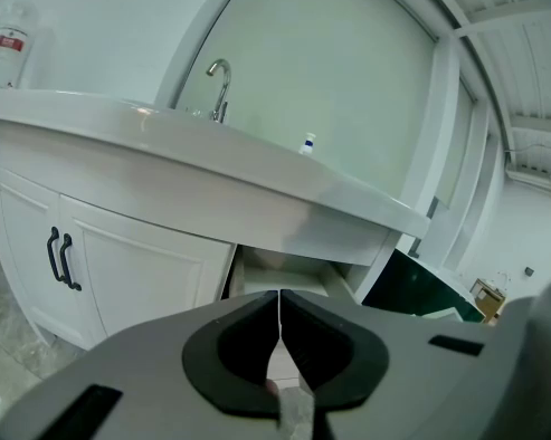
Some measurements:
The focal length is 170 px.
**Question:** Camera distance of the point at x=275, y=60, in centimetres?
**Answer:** Approximately 63.7 cm.

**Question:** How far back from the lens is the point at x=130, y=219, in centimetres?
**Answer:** Approximately 19.3 cm.

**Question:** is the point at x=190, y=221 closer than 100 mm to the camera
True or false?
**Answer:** False.

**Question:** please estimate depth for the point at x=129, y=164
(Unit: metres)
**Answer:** Approximately 0.166 m.

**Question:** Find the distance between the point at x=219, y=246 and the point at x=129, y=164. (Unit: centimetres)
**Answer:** Approximately 16.4 cm.

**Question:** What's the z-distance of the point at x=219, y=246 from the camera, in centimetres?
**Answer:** Approximately 23.8 cm.

